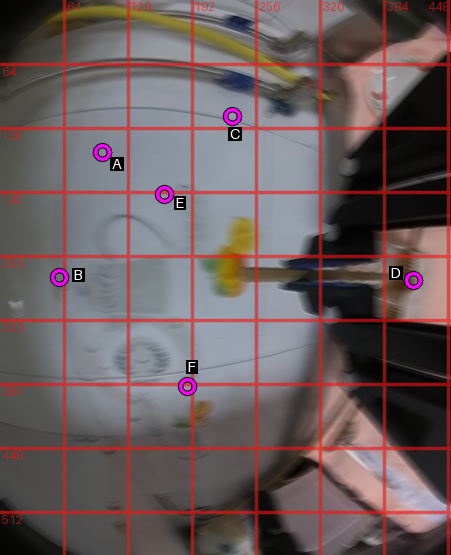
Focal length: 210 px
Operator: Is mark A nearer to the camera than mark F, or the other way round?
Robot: Mark A is nearer.
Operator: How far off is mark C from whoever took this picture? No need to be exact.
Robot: 0.22 m.
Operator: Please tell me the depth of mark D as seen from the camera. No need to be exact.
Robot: Mark D sits about 0.19 m away.
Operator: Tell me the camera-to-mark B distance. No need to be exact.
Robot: 0.17 m, roughly.
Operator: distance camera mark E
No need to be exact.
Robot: That's 0.21 m.
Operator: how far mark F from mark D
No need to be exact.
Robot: 0.33 m
